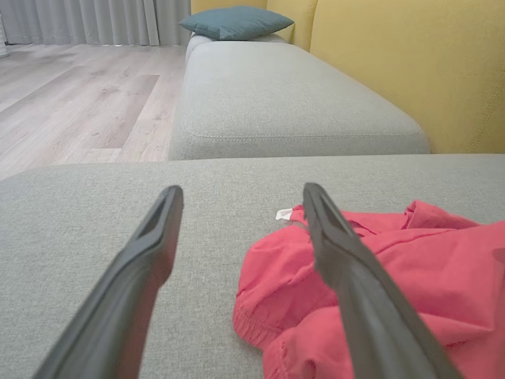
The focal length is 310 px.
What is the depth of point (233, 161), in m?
0.444
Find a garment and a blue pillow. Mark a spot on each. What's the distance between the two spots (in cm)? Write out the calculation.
Garment: pixel (466, 278), depth ≈ 15.1 cm
Blue pillow: pixel (235, 20), depth ≈ 159.5 cm
Difference across the image ≈ 84.0 cm
Depth difference = 159.5 - 15.1 = 144.4 cm
Straight-line distance = sqrt(difference across the image^2 + depth difference^2) = sqrt(84.0^2 + 144.4^2) = 167.1 cm
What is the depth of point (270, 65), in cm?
99.6
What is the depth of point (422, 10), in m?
0.735
